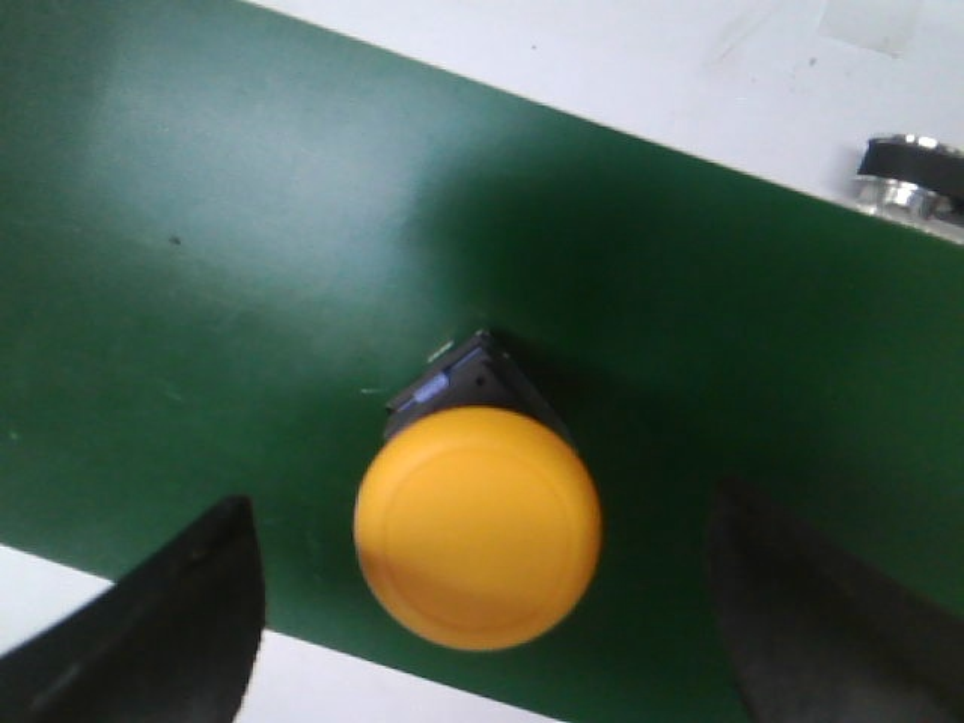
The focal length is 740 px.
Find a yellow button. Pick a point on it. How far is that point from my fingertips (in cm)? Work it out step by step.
Where the fingertips would meet: at (491, 545), depth ~ 11.7 cm
Yellow button: at (479, 526), depth ~ 11.2 cm
Forward = object depth - fingertip depth = 11.2 - 11.7 = -0.5 cm
Right of the fingertips ~ -0.2 cm
Down from the fingertips ~ -0.4 cm
Distance = sqrt(forward**2 + right**2 + down**2) = sqrt((-0.5)**2 + (-0.2)**2 + (-0.4)**2) = 0.7 cm
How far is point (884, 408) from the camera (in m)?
0.188
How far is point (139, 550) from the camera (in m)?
0.199
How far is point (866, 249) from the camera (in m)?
0.182
